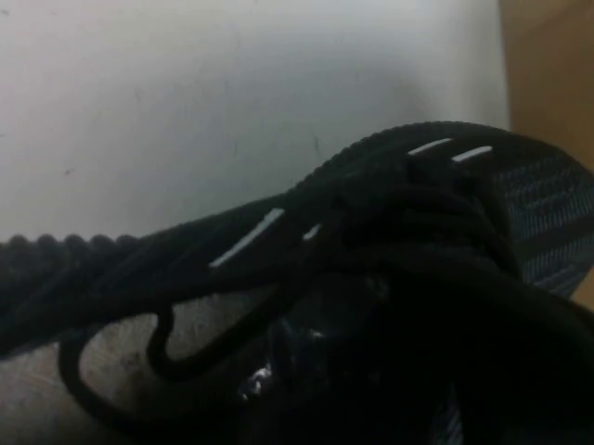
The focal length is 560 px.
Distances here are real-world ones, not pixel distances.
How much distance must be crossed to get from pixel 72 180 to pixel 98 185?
0.42 inches

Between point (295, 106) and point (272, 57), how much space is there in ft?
0.09

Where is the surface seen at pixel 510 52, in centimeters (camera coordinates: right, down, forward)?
(12.2, -9.8, 31.2)

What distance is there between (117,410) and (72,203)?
10.8 cm

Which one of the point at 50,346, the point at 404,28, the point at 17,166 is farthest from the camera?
the point at 404,28

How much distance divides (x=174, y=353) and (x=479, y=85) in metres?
0.23

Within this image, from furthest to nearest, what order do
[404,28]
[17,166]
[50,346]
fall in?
[404,28] → [17,166] → [50,346]

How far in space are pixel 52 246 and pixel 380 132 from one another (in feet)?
0.54

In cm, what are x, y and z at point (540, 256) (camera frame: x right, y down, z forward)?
(7.1, 0.8, 15.9)

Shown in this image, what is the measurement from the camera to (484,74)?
312 mm

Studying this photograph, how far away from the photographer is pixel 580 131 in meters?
0.27

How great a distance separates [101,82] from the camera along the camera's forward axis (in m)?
0.25

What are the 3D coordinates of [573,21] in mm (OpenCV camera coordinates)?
(135, -98, 267)

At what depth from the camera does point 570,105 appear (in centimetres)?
27.2

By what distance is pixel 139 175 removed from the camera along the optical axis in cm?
25.2

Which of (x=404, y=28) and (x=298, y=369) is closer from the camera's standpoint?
(x=298, y=369)

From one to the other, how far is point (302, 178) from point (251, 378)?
12.6cm

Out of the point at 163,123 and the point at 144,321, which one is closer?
the point at 144,321

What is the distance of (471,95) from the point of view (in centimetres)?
30.8

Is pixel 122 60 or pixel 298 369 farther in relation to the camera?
pixel 122 60

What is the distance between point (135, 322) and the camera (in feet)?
0.56

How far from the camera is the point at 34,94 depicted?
241mm

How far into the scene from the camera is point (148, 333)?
0.560ft
